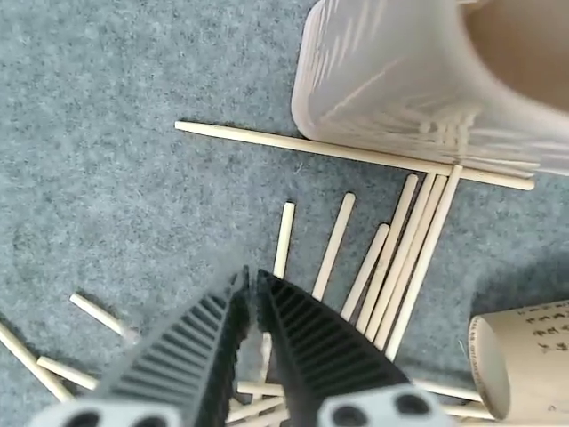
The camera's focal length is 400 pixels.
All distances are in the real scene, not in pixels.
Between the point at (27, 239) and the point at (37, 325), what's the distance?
approx 4.6 cm
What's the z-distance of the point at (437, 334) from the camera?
23.4 cm.
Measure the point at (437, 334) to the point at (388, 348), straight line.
Estimated: 3.3 cm.
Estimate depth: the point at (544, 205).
The camera is 22.8 cm from the point at (544, 205).
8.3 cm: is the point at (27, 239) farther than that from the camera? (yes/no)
yes
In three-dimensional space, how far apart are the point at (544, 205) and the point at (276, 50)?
Straight line: 17.2 cm.
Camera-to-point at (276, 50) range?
That's 20.1 cm.
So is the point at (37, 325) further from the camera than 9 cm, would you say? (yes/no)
yes
